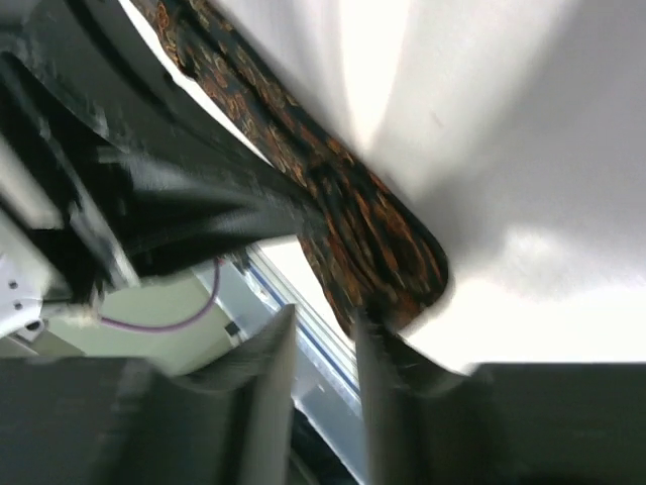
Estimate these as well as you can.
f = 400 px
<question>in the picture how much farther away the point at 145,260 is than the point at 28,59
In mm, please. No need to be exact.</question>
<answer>64</answer>
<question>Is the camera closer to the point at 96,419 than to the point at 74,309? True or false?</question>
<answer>true</answer>
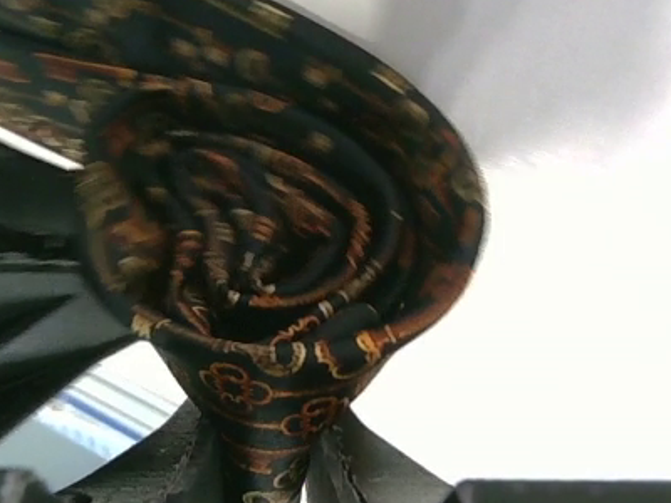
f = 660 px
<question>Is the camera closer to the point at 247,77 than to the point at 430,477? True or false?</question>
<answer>false</answer>
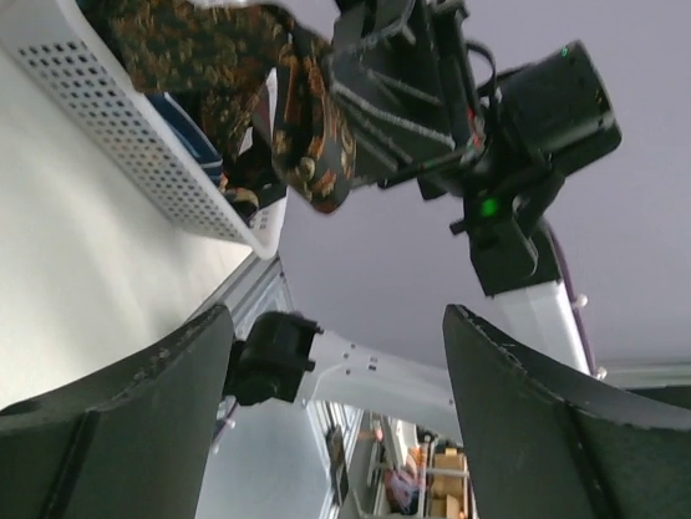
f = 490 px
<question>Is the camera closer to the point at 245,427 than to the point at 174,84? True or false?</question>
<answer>false</answer>
